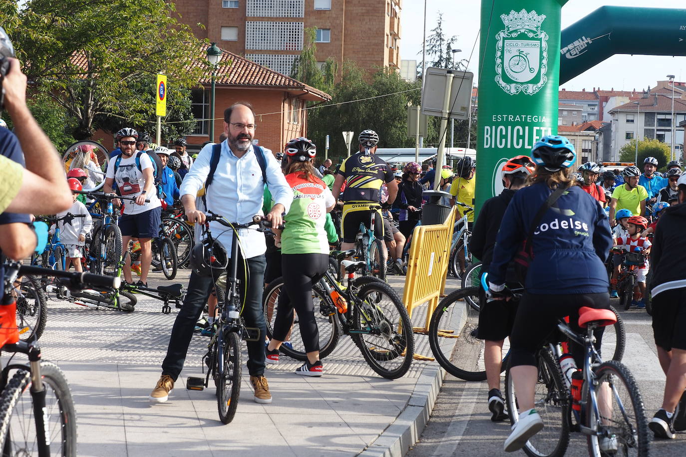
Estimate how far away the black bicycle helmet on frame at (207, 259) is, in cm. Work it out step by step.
Endpoints: (209, 237), (209, 276)
True span ≈ 26.5 cm
Apparent span = 276 - 237 = 39 px
Focal length ≈ 810 px
Distance = focal length · true span / apparent span = 810 · 26.5 / 39 = 550.4 cm
